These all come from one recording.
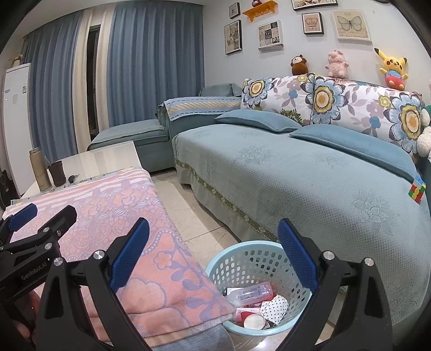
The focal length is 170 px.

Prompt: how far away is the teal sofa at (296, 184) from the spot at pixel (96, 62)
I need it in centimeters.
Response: Roughly 264.5 cm

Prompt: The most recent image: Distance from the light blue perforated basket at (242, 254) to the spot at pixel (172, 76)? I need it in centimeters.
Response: Roughly 244.7 cm

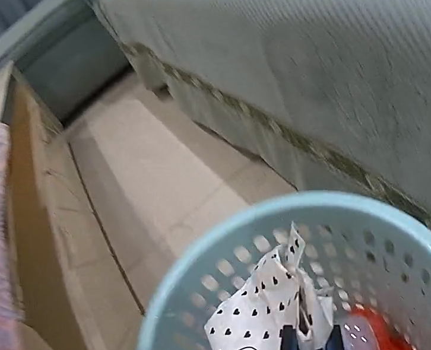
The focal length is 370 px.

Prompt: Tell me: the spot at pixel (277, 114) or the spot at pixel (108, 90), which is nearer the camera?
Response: The spot at pixel (277, 114)

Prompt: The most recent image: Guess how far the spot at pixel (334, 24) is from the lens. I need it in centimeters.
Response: Roughly 24.1 cm

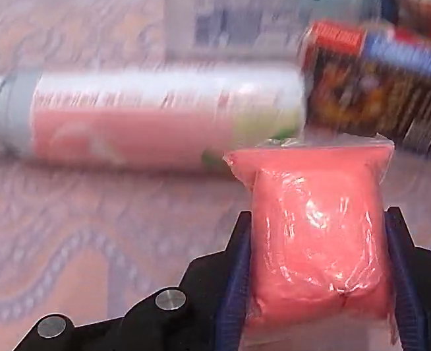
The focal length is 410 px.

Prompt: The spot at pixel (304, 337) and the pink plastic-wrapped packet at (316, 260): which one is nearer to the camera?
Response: The pink plastic-wrapped packet at (316, 260)

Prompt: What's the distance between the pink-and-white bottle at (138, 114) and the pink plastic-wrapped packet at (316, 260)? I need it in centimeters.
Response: Roughly 10.2 cm

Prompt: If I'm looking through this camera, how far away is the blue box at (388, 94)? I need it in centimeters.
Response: Roughly 18.6 cm

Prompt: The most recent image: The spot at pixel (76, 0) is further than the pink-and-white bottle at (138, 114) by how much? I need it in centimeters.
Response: Roughly 13.9 cm

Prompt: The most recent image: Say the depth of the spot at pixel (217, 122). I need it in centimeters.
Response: Roughly 17.1 cm

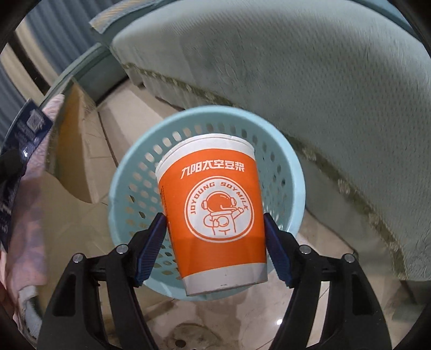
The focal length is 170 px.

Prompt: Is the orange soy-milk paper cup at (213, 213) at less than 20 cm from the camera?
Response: Yes

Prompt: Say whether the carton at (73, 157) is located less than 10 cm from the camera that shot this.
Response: No

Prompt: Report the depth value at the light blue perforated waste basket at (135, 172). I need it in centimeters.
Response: Roughly 24.8 cm

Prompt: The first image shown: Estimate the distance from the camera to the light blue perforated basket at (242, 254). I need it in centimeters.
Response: Roughly 42.7 cm

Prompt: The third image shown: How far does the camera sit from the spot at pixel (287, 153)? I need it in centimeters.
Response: Roughly 12.8 cm

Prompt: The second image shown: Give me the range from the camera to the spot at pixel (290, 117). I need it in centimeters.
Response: Roughly 41.0 cm

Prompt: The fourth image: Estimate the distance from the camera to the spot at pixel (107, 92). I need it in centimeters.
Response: Roughly 99.0 cm

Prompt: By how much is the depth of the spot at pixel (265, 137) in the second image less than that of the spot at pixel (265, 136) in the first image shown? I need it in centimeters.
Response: 23.7 cm

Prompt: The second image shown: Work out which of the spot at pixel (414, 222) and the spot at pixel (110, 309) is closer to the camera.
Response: The spot at pixel (414, 222)

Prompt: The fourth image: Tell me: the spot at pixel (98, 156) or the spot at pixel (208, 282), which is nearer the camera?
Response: The spot at pixel (208, 282)

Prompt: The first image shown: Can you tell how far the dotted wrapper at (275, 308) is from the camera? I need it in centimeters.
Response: Roughly 31.4 cm

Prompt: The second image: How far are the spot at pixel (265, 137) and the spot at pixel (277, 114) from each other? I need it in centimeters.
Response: Roughly 10.0 cm

